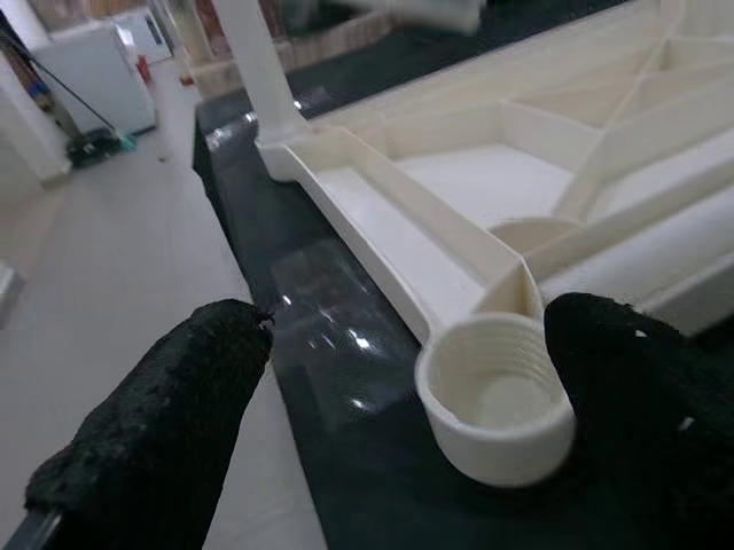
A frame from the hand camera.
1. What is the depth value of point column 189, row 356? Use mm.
73 millimeters
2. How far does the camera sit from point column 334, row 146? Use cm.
42.7 centimeters
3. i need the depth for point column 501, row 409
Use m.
0.186 meters
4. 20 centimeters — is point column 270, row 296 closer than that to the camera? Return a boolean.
false
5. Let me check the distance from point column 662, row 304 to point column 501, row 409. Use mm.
79 millimeters
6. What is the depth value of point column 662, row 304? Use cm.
18.9 centimeters
